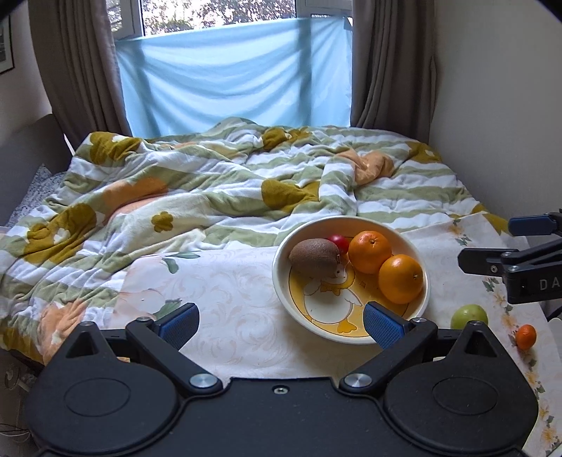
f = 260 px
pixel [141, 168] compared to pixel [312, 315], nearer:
pixel [312, 315]
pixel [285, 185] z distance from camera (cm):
74.1
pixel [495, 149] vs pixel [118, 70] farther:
pixel [118, 70]
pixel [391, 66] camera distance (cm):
101.0
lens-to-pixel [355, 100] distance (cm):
122.0
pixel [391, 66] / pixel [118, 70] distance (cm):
140.3
